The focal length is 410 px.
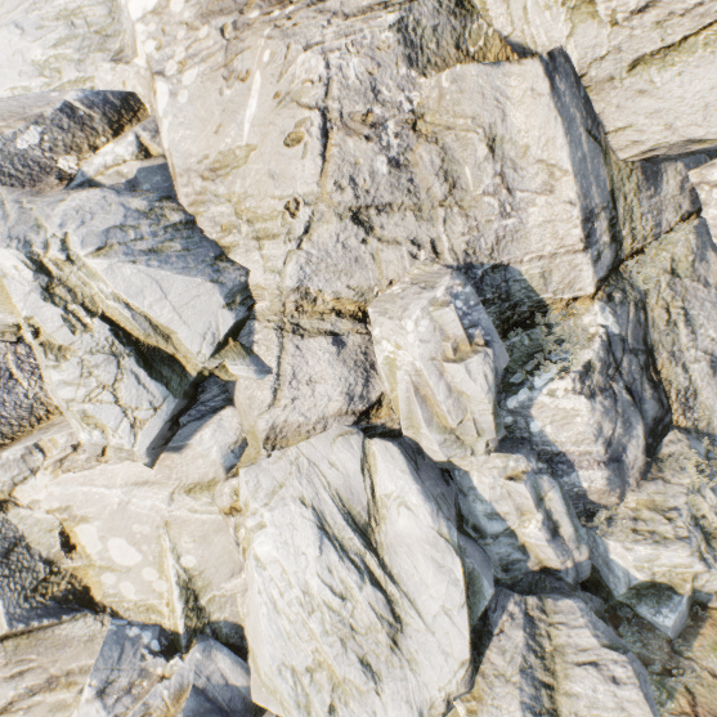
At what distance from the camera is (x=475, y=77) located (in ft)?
28.8

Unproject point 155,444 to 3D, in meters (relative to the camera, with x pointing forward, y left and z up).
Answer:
(8.87, 4.46, -1.86)

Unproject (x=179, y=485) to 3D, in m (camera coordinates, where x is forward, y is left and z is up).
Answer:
(9.45, 4.15, -2.91)

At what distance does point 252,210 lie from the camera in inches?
353

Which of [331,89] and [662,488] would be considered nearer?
[331,89]

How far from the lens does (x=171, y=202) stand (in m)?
9.27

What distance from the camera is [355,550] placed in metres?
8.93

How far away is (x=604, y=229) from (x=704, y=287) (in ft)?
12.6

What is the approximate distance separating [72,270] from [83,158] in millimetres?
3532

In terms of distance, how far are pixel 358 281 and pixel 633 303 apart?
7.07 metres

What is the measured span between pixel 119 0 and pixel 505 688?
820 inches

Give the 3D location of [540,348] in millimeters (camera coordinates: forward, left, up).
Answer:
(10180, -4349, 279)

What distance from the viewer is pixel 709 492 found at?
1055 centimetres

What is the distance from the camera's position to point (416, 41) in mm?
8863

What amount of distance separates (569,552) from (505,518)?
6.07ft

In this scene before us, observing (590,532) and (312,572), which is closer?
(312,572)

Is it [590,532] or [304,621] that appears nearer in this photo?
[304,621]

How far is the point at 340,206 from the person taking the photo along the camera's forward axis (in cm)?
895

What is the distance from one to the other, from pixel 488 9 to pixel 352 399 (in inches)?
364

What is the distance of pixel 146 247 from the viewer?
8345 mm

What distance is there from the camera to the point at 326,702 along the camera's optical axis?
8.60 metres
